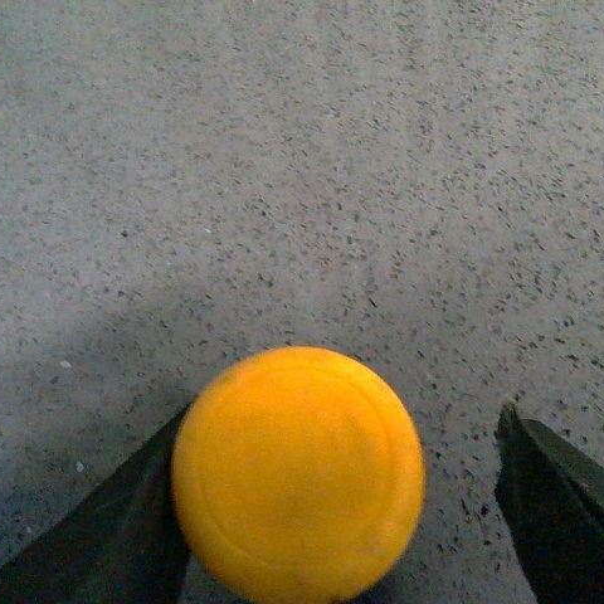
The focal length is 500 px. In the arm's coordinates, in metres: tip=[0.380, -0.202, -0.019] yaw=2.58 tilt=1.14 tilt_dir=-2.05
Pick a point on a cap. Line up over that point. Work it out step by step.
Cap: pixel (297, 471)
Spot straight below the gripper: (349, 415)
Error right in the picture ≈ -0.006 m
Error up in the picture ≈ -0.018 m
Picture right, in the arm's axes = (cos(yaw), sin(yaw)) = (cos(2.58), sin(2.58)) = (-0.846, 0.533)
Picture up, in the arm's axes = (-sin(yaw), cos(yaw)) = (-0.533, -0.846)
Move = error right * picture right + error up * picture up = -0.006 * (-0.846, 0.533) + (-0.018) * (-0.533, -0.846) = (0.015, 0.012) m
New position = tip + move = (0.380, -0.202) + (0.015, 0.012) = (0.395, -0.190) m
Distance to move = sqrt(0.015^2 + 0.012^2) = 0.019 m
Lined up to begin with (within 0.02 m)? 0.019 < 0.02, so yes
